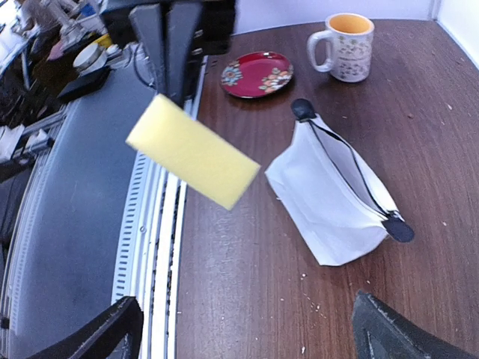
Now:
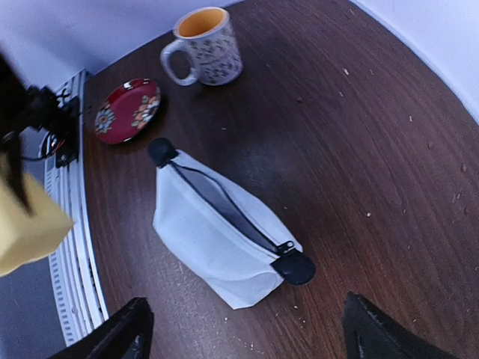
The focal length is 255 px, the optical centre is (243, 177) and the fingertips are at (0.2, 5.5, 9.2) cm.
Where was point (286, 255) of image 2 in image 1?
[392, 219]
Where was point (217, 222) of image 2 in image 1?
[338, 180]
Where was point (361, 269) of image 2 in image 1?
[428, 267]
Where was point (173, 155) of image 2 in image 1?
[312, 116]
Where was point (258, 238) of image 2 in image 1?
[369, 202]
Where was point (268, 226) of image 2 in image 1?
[379, 195]
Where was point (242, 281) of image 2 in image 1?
[349, 231]
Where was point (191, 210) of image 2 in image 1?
[317, 164]
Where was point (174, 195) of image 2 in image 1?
[306, 148]
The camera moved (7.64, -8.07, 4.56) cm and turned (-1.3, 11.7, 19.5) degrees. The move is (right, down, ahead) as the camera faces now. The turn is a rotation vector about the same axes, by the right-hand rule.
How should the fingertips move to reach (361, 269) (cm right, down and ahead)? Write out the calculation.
In image 1: (428, 267)
Lens distortion: too large to triangulate
Depth by eye ≈ 28.1 cm
Right of the camera ≈ 14.8 cm
Down from the camera ≈ 11.5 cm
Offset = (right, down, depth) − fingertips = (14.8, 11.5, 28.1) − (0.2, 5.5, 9.2) = (14.6, 6.0, 18.9) cm
Between the fingers? no
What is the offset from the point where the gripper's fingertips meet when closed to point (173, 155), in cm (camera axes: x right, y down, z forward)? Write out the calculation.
In image 1: (312, 116)
Lens distortion: too large to triangulate
Depth by eye ≈ 29.6 cm
Right of the camera ≈ -8.4 cm
Down from the camera ≈ -2.7 cm
Offset = (right, down, depth) − fingertips = (-8.4, -2.7, 29.6) − (0.2, 5.5, 9.2) = (-8.6, -8.2, 20.4) cm
Between the fingers? no
